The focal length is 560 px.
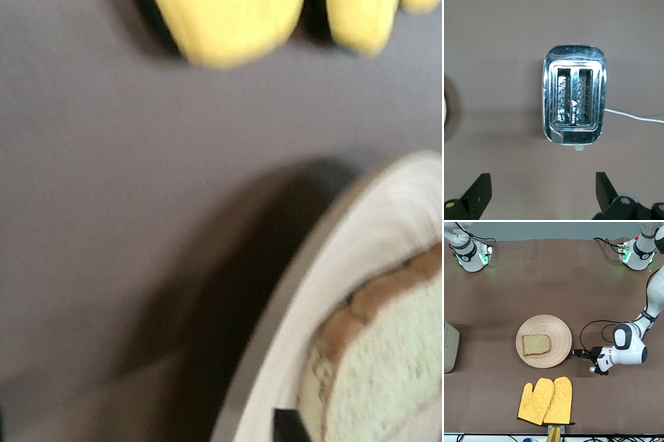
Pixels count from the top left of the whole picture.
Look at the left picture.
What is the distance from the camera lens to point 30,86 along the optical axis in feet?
0.485

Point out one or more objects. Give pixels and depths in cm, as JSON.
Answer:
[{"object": "plate", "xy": [396, 218], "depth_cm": 28.1}, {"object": "bread", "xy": [396, 363], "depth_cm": 30.9}]

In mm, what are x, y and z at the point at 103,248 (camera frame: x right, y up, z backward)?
(-38, -9, -180)

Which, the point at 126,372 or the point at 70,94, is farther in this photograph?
the point at 126,372

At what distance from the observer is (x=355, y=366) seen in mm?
262

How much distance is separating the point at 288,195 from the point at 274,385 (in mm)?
88

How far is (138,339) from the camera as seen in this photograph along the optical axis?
7.87 inches

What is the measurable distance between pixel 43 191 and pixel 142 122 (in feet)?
0.144

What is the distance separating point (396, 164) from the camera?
0.244 metres

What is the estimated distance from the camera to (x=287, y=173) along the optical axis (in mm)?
261

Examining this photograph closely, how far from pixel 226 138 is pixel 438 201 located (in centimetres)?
14.8

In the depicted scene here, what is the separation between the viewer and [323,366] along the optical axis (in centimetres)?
25.1

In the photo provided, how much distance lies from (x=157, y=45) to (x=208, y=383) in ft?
0.462

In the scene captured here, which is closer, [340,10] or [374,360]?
[340,10]

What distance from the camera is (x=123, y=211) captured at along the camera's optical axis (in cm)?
18.4

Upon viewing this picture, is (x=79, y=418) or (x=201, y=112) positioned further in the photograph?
(x=201, y=112)

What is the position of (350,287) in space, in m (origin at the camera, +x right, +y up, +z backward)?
(0.061, -0.032, -0.269)

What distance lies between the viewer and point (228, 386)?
0.252m
